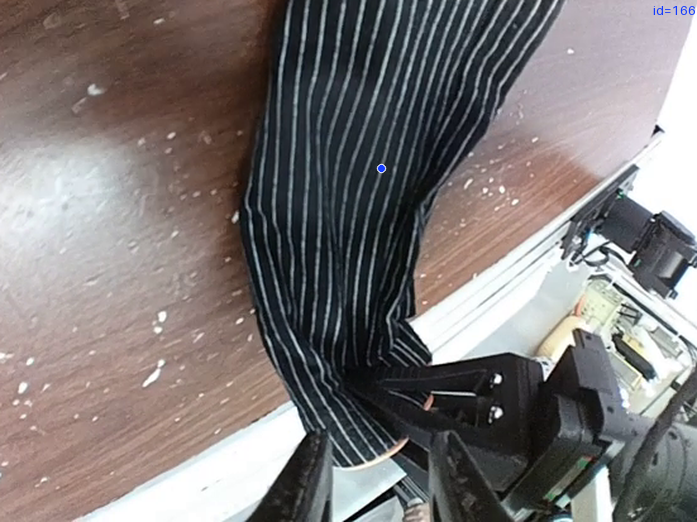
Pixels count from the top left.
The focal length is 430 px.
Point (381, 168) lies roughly 4.1 inches from the fingertips.
